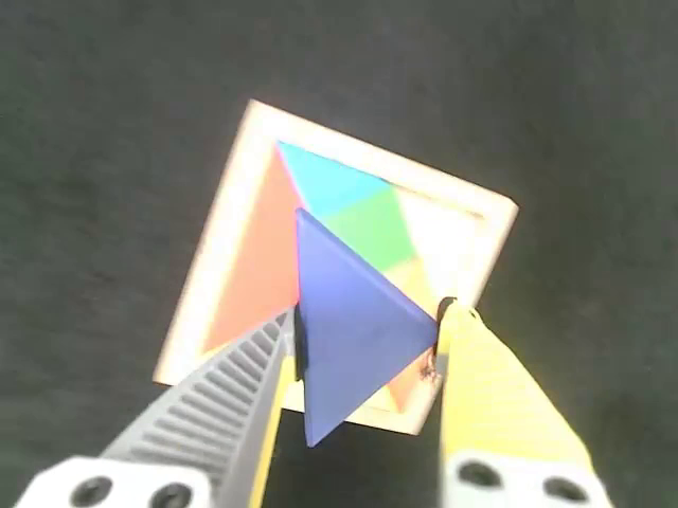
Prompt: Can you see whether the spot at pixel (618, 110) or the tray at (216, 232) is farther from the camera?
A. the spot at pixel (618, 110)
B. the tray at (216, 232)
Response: A

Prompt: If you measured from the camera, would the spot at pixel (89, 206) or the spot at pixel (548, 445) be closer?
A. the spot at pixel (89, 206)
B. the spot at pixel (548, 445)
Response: B

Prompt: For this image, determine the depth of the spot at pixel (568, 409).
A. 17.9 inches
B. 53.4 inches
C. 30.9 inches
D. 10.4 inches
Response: D

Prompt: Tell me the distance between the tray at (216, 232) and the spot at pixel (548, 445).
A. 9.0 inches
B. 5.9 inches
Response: B

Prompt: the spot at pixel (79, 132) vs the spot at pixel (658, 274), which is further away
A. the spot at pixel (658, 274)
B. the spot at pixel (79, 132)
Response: A

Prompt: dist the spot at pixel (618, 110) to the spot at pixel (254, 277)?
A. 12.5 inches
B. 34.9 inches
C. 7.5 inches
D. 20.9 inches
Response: C

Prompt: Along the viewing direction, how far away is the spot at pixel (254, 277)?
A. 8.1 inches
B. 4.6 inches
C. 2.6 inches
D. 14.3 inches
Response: A

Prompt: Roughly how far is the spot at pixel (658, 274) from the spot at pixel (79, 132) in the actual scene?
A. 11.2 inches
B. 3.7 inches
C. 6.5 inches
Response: A

